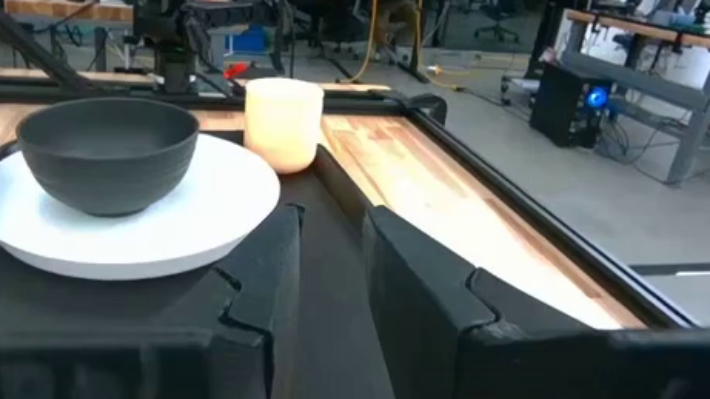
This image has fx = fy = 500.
the plate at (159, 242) less than 50 cm from the end effector fingertips
Answer in JSON. Answer: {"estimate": true}
